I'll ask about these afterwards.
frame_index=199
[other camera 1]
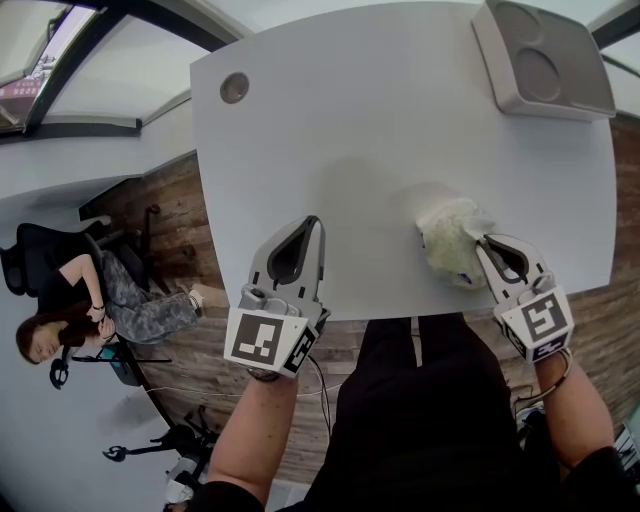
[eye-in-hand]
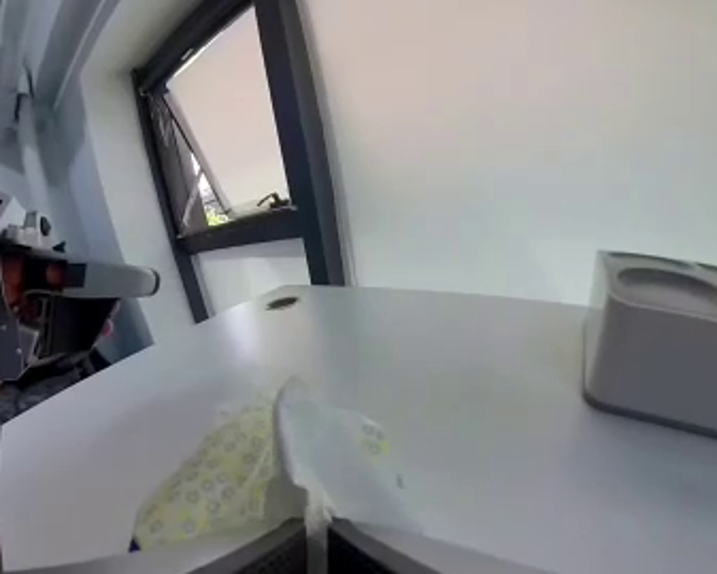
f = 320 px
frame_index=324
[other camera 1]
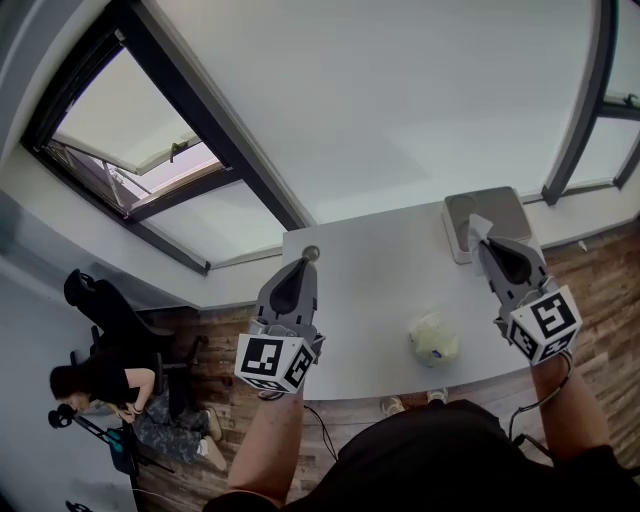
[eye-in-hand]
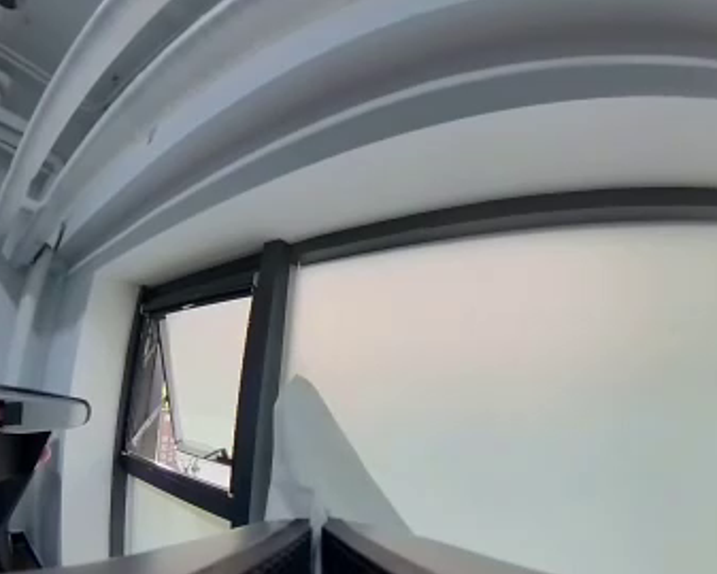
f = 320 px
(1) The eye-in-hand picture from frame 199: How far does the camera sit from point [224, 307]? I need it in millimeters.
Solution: About 1508 millimeters from the camera.
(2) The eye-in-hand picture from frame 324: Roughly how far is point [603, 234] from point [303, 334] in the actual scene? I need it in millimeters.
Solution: They're about 899 millimeters apart.
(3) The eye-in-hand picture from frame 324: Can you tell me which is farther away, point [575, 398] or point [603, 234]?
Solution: That's point [603, 234].
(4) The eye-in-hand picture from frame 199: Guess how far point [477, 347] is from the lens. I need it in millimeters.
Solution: Somewhere near 331 millimeters.
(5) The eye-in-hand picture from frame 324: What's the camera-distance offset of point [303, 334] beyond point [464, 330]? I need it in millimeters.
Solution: Around 200 millimeters deeper.
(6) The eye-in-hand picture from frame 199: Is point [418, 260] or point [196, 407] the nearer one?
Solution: It looks like point [196, 407] is nearer.
